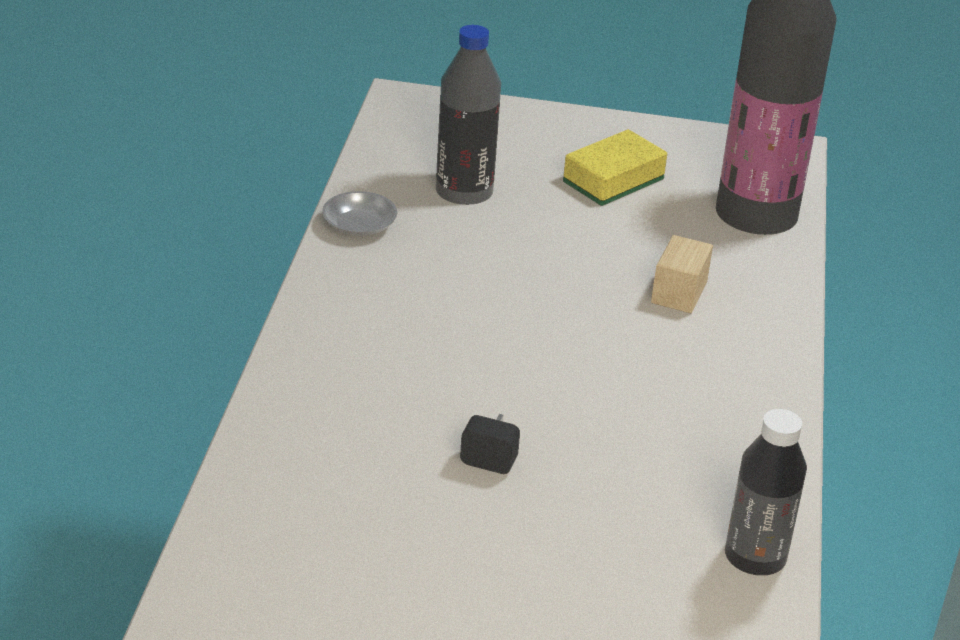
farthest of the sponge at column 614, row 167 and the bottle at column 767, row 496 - The sponge
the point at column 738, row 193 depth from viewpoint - 1.9 metres
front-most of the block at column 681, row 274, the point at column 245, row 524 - The point at column 245, row 524
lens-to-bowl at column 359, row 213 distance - 1.9 metres
